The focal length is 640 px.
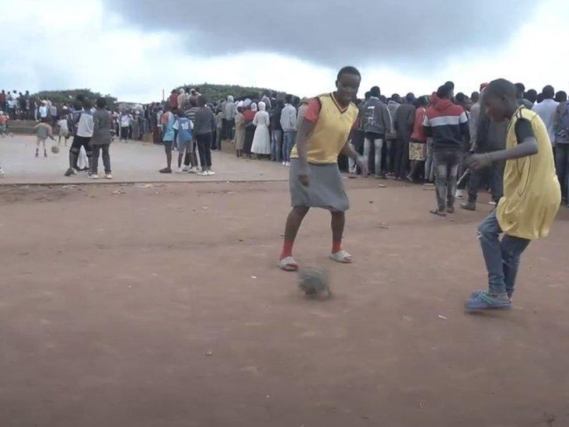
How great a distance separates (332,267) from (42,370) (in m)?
2.94

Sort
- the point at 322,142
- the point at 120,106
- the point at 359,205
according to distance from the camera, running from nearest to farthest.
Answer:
the point at 322,142
the point at 359,205
the point at 120,106

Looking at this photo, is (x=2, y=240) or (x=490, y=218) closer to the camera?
(x=490, y=218)

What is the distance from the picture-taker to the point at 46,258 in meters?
5.81

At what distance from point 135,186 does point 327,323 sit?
770 centimetres

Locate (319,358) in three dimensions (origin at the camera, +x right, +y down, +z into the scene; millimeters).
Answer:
(200, 819, 3617)

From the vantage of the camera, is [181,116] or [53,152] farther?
[53,152]

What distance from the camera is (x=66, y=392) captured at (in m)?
3.12

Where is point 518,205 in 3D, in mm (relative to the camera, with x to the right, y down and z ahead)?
(1555, -52, 4239)

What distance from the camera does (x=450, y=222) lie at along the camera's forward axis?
8.55 metres

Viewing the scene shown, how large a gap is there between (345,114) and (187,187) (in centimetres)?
637

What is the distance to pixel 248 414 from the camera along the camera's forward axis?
2.96 m

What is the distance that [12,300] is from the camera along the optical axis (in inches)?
177

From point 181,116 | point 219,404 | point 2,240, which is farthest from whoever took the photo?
point 181,116

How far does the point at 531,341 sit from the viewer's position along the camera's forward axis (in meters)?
4.00

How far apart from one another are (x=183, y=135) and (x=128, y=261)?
8.14 m

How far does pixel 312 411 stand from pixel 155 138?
2691 centimetres

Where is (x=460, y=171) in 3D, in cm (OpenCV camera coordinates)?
(321, -77, 1167)

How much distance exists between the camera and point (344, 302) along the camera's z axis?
15.3 feet

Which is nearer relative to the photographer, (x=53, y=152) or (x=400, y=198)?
(x=400, y=198)

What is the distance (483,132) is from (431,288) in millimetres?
4218

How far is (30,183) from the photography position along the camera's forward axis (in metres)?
10.8

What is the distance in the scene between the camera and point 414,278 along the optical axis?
5438 millimetres
